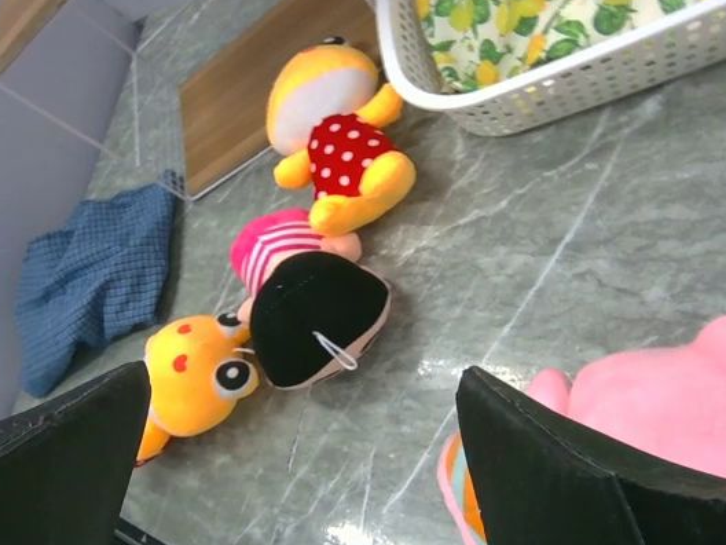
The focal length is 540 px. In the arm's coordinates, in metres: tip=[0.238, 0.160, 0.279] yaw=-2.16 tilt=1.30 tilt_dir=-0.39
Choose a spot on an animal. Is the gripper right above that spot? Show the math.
Animal: at (327, 114)
Going straight down, the gripper lands at: (553, 457)
Gap right in the image ≈ -0.128 m
Gap up in the image ≈ 0.291 m
Image right, in the arm's axes = (cos(yaw), sin(yaw)) = (cos(-2.16), sin(-2.16)) = (-0.556, -0.831)
Image up, in the arm's axes = (-sin(yaw), cos(yaw)) = (0.831, -0.556)
Move = gap right × image right + gap up × image up = -0.128 × (-0.556, -0.831) + 0.291 × (0.831, -0.556) = (0.313, -0.055) m
Target = tip + move = (0.238, 0.160) + (0.313, -0.055) = (0.551, 0.105) m
Distance to move = √(0.313² + (-0.055)²) = 0.318 m
Lined up (within 0.02 m)? 0.318 ≥ 0.02, so no
